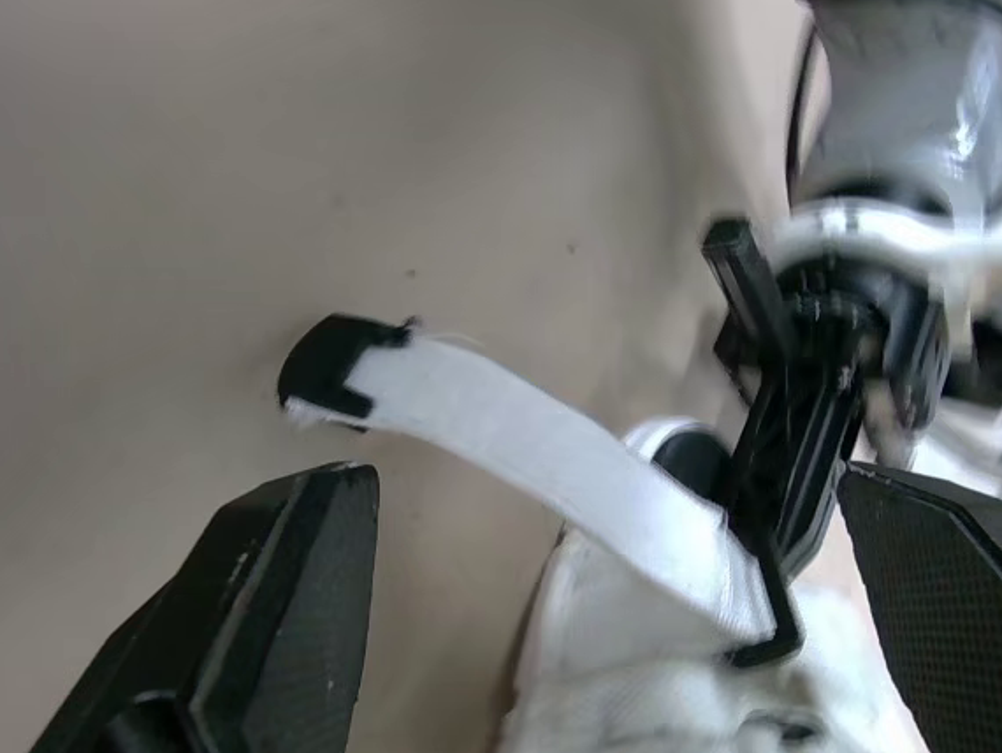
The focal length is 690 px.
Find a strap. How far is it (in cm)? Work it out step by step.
Pixel: (542, 456)
Edges: (300, 340), (766, 592)
Size in the image = √((766 - 300)² + (592 - 340)²) = 530 px
Actual size ≈ 9.3 cm
Distance = focal length × actual size / size in the image = 690 × 9.3 / 530 = 12.1 cm
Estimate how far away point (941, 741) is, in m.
0.08
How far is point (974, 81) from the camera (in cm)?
19.4
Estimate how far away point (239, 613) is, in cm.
6.1
